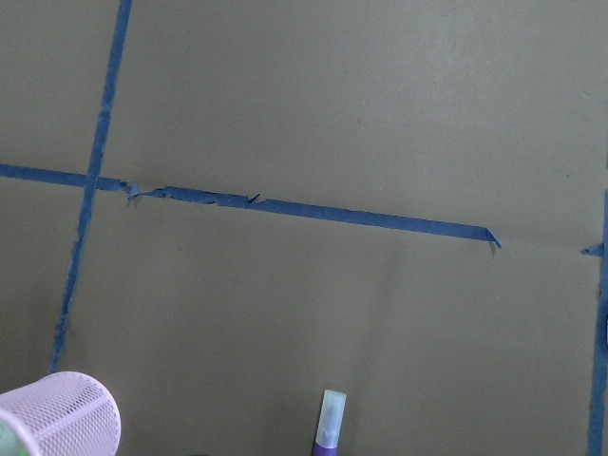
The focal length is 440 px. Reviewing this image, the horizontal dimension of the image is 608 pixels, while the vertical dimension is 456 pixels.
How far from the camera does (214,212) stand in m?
0.339

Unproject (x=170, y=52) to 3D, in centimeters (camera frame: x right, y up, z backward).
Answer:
(-10.9, 14.1, -35.6)

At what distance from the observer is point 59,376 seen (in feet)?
1.030

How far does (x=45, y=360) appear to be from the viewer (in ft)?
1.087

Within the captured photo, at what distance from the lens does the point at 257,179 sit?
341 millimetres

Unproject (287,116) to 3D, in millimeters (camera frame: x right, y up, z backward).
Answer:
(-14, 87, -345)

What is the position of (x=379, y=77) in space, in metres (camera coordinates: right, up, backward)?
(0.058, 0.117, -0.346)

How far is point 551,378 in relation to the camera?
1.028 feet

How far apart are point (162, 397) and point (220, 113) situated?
0.221 m

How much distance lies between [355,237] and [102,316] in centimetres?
20.2

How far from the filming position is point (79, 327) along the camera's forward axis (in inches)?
13.12

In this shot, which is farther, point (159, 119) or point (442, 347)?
point (159, 119)

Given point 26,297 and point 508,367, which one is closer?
point 508,367

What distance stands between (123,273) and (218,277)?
7.3cm

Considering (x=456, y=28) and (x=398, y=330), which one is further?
(x=456, y=28)

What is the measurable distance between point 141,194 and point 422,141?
0.222 m

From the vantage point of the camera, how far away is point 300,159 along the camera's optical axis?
0.341m

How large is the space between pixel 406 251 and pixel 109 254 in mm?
227

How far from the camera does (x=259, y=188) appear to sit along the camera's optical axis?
0.340m

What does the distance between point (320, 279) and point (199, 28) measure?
0.742 ft

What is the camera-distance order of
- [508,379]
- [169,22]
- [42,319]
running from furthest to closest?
[169,22] > [42,319] > [508,379]

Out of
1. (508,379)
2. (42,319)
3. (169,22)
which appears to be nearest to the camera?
(508,379)

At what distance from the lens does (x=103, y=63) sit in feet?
1.174
